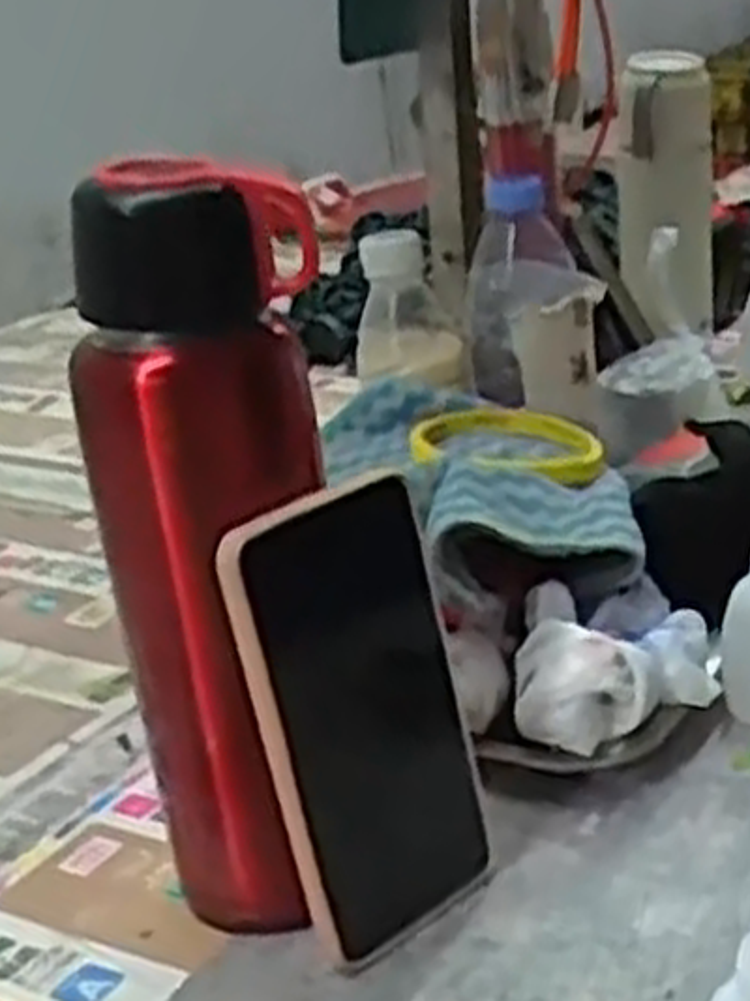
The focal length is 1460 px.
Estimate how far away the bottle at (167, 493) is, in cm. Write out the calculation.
Endpoints: (191, 160), (206, 923)
Real size ≈ 26.4 cm
Size in the image = sqrt((206 - 191)^2 + (923 - 160)^2) = 763 px
Depth = focal length * real size / size in the image = 1460 * 26.4 / 763 = 50.5 cm
